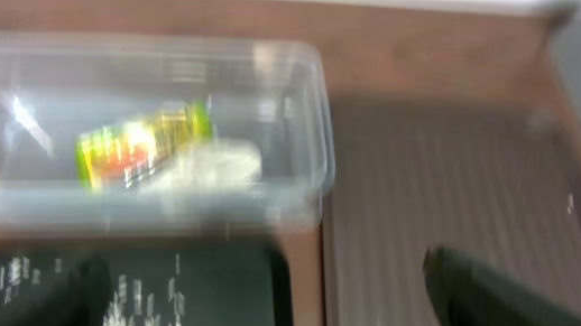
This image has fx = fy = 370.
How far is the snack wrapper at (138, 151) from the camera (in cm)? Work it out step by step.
Physical size ≈ 12.8 cm
Opposite edges: (79, 167), (210, 132)
Size in pixels = √((210 − 79)² + (167 − 132)²) = 136 px
Depth = focal length × physical size ÷ size in pixels = 370 × 12.8 ÷ 136 = 34.8 cm
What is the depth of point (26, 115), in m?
0.380
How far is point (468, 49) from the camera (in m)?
0.494
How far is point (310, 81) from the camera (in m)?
0.328
